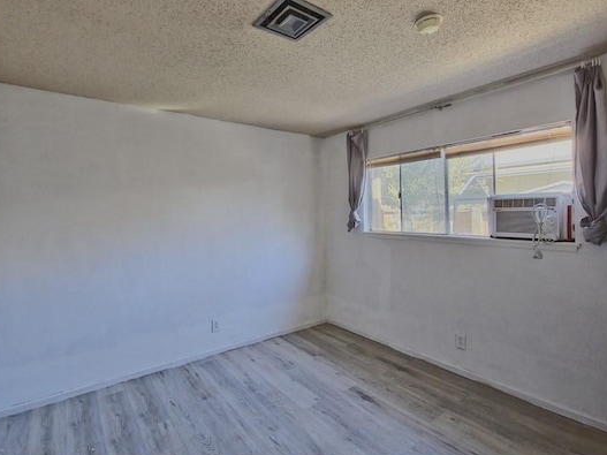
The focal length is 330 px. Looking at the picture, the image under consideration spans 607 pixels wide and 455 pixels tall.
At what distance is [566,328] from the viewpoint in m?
2.39

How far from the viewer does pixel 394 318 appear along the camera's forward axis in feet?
11.3

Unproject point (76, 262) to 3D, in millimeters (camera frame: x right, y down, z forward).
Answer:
(-1791, 270, 2466)

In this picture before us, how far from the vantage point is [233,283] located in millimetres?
3409

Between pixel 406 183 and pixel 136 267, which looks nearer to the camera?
pixel 136 267

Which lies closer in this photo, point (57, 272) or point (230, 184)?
point (57, 272)

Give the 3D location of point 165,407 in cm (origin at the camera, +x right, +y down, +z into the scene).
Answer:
(-102, 131, 240)

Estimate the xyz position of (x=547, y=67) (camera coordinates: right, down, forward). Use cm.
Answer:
(163, -108, 228)

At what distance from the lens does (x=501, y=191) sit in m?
2.68

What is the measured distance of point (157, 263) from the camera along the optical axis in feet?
9.47

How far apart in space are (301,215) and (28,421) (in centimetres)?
300

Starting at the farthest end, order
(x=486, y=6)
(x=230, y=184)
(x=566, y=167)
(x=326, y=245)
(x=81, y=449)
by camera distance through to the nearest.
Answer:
(x=326, y=245), (x=230, y=184), (x=566, y=167), (x=81, y=449), (x=486, y=6)

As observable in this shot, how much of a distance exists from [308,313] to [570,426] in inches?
96.7

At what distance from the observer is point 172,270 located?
9.77ft

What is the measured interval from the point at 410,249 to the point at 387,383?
122 centimetres

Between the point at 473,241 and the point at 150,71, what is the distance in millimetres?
2769

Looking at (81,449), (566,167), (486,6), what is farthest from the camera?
(566,167)

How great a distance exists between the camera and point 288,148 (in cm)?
386

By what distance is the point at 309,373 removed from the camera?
294 cm

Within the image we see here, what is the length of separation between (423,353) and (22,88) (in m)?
3.99

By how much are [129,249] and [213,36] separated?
189cm

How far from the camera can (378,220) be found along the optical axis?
371 centimetres

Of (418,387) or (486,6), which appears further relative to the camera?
(418,387)
